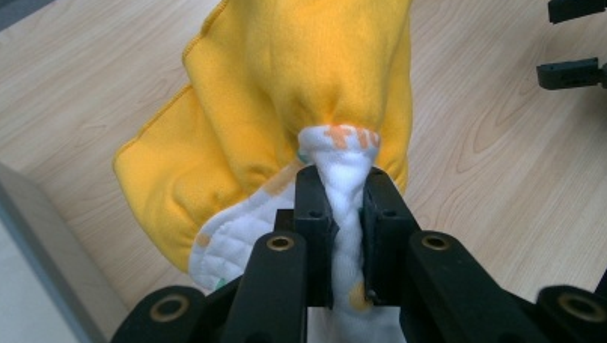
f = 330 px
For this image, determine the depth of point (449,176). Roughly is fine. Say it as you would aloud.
twenty-nine centimetres
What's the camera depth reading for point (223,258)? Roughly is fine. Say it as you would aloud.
thirteen centimetres
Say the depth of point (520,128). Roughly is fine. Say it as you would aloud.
thirty-one centimetres
